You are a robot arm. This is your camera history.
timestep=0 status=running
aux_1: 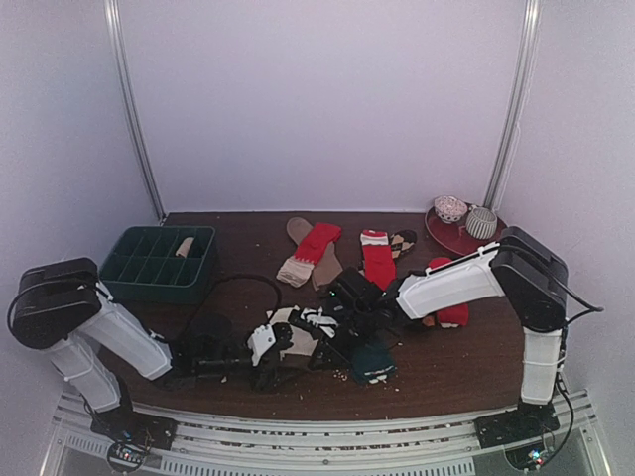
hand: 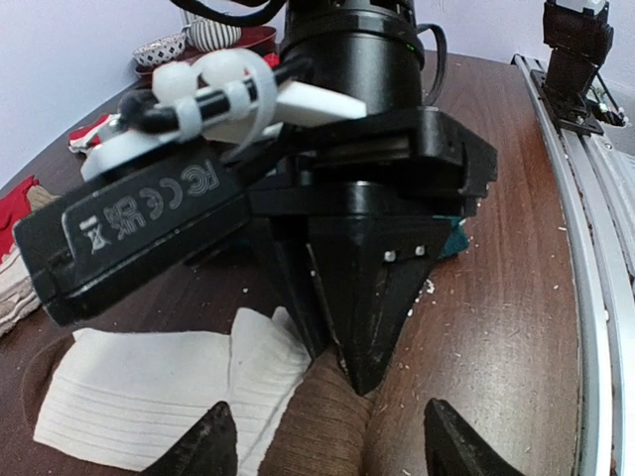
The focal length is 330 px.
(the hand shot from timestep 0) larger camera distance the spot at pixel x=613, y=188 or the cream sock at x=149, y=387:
spot at pixel x=613, y=188
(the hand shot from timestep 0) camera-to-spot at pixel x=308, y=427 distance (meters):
0.105
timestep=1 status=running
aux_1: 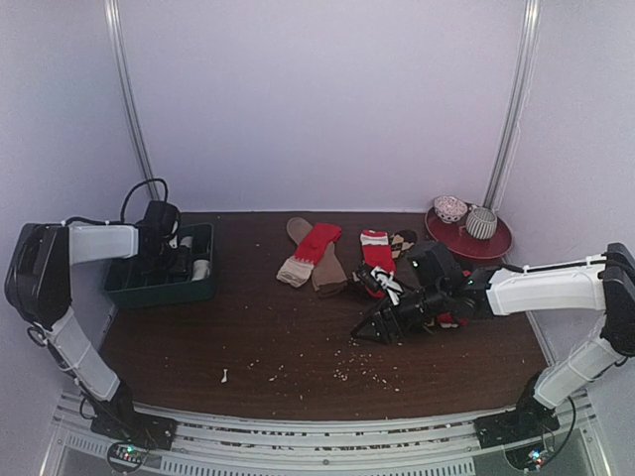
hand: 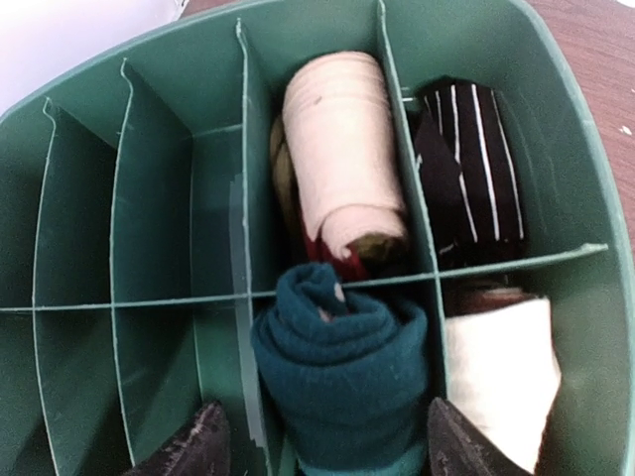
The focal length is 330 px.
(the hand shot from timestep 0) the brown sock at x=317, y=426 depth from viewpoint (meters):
0.105
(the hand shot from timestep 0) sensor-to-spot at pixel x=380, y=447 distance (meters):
0.130
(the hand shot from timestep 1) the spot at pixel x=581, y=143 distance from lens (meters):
0.088
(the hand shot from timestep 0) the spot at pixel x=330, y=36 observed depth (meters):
0.100
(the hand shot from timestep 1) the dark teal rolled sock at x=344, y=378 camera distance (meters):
0.083
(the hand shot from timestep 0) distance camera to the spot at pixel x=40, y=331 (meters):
0.178
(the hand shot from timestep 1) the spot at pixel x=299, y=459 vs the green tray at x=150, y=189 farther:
green tray at x=150, y=189
